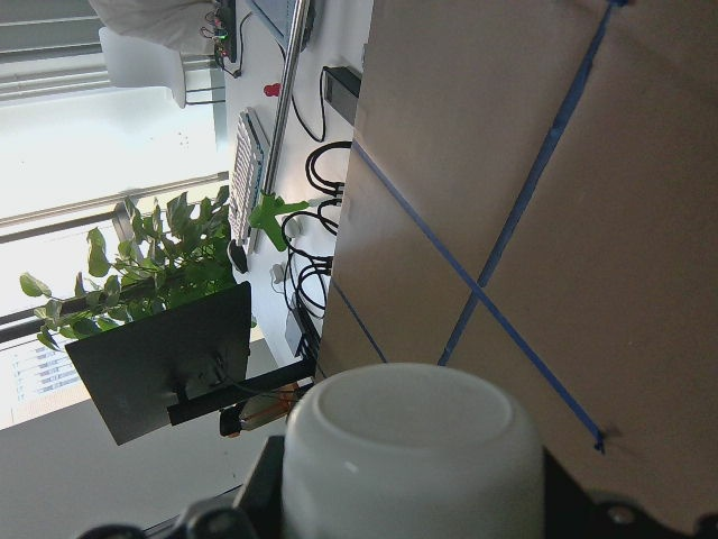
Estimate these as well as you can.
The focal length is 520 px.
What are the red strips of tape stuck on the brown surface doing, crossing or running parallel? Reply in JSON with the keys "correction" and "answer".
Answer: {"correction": "The strips of tape are blue, not red.", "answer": "Two of them cross each other."}
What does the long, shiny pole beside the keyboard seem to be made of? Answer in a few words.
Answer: Silvery metal
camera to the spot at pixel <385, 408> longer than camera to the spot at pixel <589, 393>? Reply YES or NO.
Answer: NO
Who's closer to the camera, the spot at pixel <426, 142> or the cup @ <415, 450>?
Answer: The cup @ <415, 450>
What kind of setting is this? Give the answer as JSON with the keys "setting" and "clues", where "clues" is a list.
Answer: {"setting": "an indoor office or lab workspace", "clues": ["a monitor", "a keyboard", "cables on a white desk", "large windows"]}
